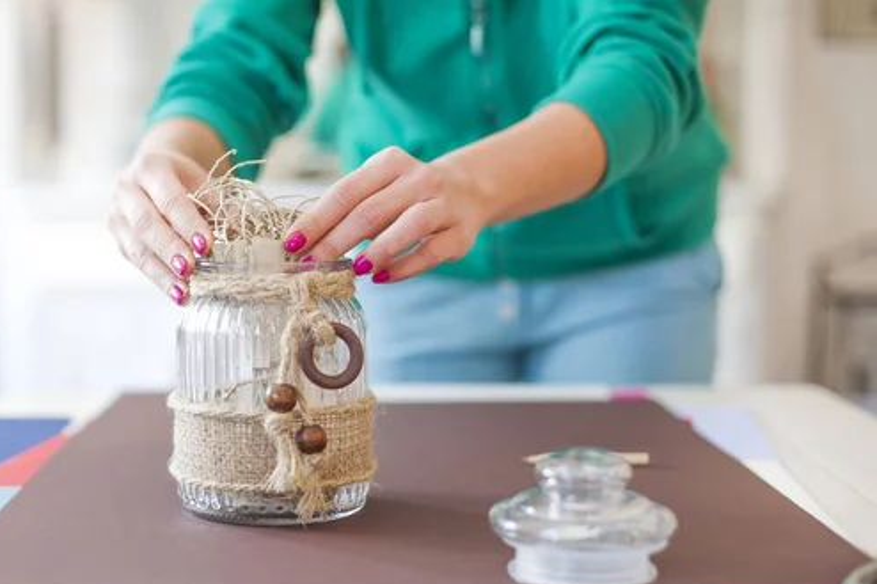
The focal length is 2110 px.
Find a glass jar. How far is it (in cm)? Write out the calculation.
Pixel: (247, 380)
Edges: (258, 522), (276, 263)
Span in pixels = √((276 - 258)² + (522 - 263)²) = 260 px
Physical span ≈ 14.5 cm
Depth = focal length × physical span / span in pixels = 2110 × 14.5 / 260 = 117.7 cm
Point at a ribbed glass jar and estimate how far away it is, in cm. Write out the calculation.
Pixel: (247, 377)
Edges: (247, 263), (268, 522)
Span in pixels = √((268 - 247)² + (522 - 263)²) = 260 px
Physical span ≈ 14.5 cm
Depth = focal length × physical span / span in pixels = 2110 × 14.5 / 260 = 117.7 cm
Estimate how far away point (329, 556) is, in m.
1.116
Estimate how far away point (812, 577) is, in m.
1.069
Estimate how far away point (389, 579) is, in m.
1.075
